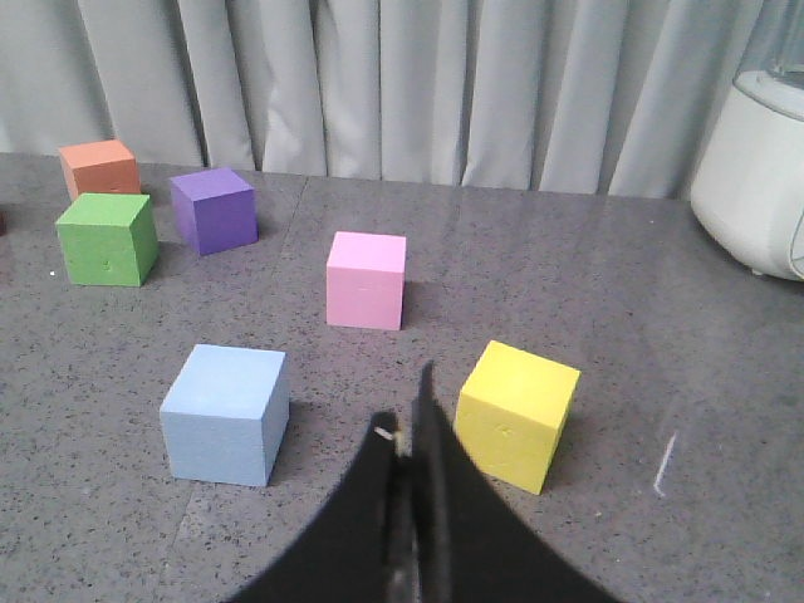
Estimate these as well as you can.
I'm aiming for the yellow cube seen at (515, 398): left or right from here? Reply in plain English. With respect to the fingers, the yellow cube seen at (515, 398) is located on the right.
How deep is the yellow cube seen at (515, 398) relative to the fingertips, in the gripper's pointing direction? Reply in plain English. The approach depth from the fingertips to the yellow cube seen at (515, 398) is about 23.1 centimetres.
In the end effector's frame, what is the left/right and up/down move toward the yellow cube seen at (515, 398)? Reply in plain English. In the gripper frame, pointing the fingers straight at the yellow cube seen at (515, 398) calls for a shift of 6.7 centimetres to the right and 12.5 centimetres down.
